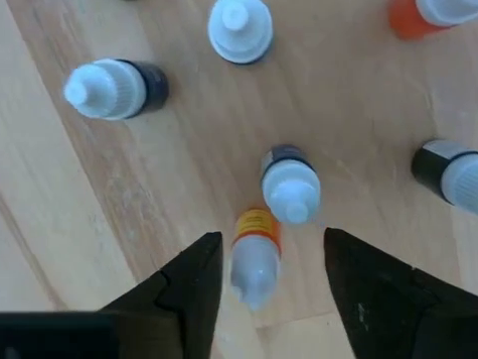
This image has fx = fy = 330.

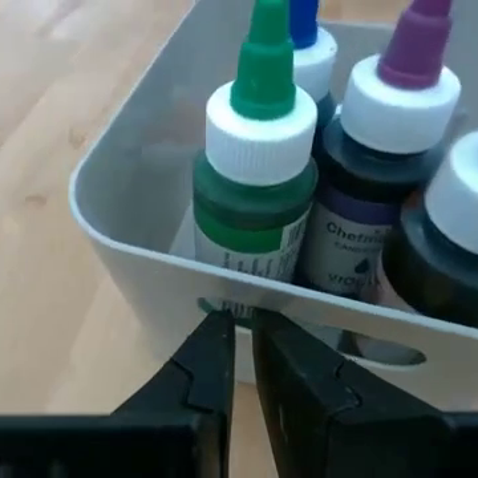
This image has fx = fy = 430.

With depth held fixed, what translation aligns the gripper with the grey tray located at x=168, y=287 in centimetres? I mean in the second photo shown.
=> left: 1.8 cm, then up: 0.8 cm
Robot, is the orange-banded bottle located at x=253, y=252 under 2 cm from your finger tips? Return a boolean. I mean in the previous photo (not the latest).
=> true
